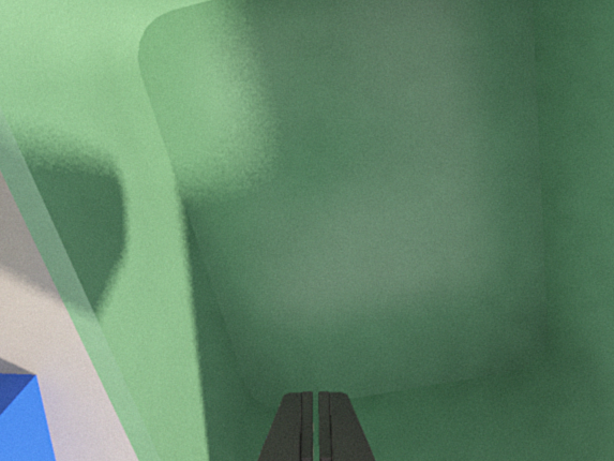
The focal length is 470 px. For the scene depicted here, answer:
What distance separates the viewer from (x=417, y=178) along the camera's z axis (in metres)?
0.135

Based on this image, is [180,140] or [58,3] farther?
[180,140]

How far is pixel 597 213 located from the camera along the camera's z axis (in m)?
0.107

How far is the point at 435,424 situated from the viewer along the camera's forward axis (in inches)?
5.68

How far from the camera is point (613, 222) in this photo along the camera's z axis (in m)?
0.101

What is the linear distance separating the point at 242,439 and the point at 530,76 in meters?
0.134

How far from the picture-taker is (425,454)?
0.442ft

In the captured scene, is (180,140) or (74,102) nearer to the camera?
(74,102)

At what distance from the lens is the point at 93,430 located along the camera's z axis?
17.5cm

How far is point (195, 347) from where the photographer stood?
4.92 inches

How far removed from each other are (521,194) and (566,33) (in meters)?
0.046

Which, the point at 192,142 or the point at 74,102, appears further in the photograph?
the point at 192,142

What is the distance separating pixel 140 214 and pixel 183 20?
5.3 cm

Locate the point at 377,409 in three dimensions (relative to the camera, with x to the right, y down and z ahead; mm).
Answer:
(24, 60, 156)

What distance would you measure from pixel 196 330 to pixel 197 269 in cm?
1.9

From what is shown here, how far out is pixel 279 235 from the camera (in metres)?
0.142

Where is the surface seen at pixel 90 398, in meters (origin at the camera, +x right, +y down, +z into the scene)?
(-0.079, 0.061, 0.170)
